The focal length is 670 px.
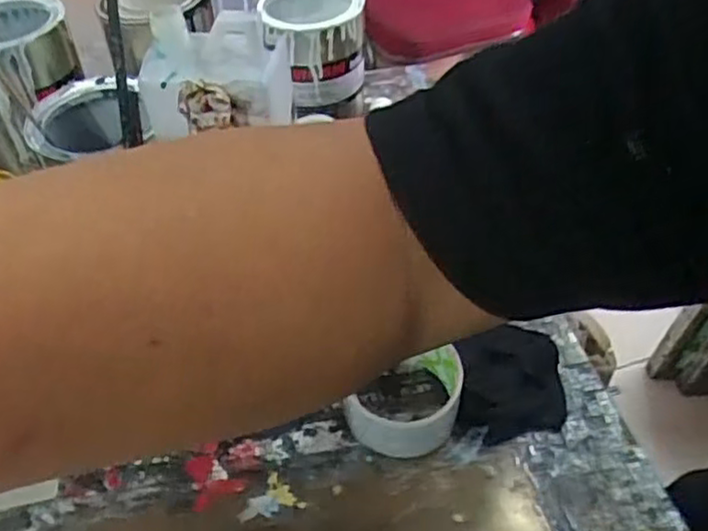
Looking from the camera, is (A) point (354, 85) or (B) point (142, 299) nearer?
(B) point (142, 299)

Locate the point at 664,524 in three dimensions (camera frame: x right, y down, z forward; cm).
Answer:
(19.6, 16.5, 45.0)

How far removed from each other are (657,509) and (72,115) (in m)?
0.519

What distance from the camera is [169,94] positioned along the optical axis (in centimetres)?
43.5

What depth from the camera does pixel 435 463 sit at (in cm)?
47.5

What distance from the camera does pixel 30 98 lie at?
61.1 centimetres

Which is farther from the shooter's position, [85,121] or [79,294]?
[85,121]

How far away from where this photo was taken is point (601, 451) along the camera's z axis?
48.4 cm

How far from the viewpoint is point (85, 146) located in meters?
0.560

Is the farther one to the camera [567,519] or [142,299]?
[567,519]

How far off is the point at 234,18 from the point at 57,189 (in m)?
0.315

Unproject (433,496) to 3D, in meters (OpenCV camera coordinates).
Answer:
(0.052, 0.154, 0.458)

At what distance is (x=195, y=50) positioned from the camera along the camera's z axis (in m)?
0.436

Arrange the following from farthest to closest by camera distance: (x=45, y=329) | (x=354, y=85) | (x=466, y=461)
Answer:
(x=354, y=85) → (x=466, y=461) → (x=45, y=329)

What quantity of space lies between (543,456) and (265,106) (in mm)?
305

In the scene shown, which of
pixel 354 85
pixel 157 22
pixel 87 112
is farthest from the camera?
pixel 354 85

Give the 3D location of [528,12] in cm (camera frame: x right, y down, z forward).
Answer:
(46.3, -68.1, 185.7)

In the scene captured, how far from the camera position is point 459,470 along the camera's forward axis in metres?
0.472

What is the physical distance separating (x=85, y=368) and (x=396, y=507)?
1.176ft

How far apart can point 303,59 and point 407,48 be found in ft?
3.422

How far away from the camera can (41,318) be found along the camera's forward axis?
12.3 centimetres

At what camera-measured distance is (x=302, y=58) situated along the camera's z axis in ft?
2.072
